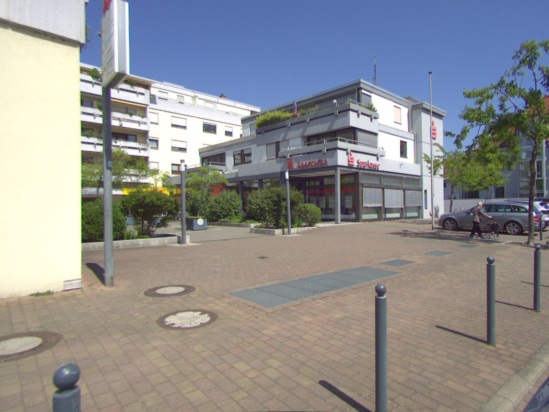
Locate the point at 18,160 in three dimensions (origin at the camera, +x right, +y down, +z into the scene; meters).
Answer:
(-3.79, -0.65, 5.26)

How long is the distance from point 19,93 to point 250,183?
1017 inches

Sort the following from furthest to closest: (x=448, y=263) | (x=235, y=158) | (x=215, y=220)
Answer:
(x=235, y=158), (x=215, y=220), (x=448, y=263)

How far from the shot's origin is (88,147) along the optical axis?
33.2m

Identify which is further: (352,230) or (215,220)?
(215,220)

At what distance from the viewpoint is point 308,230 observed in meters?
17.6

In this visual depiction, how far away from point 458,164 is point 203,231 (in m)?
15.2

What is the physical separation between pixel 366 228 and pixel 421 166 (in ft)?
44.8

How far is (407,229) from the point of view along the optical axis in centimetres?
1714

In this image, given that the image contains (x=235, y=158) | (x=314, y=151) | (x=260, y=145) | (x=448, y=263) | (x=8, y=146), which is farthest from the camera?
(x=235, y=158)

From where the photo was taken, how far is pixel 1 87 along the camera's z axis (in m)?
5.11

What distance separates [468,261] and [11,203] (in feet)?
30.6

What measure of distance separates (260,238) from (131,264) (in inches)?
278

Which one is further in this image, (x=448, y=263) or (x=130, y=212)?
(x=130, y=212)

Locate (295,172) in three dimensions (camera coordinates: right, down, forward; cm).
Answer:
(145, -222, 2329)

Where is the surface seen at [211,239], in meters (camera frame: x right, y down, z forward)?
(-2.68, 1.36, 14.70)

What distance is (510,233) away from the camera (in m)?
15.2

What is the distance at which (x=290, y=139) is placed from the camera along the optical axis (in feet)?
86.5

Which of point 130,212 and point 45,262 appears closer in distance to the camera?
point 45,262

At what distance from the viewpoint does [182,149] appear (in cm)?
4454

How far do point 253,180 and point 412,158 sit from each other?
1336 centimetres

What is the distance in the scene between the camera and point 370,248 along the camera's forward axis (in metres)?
10.5

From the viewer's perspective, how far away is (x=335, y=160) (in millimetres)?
20532
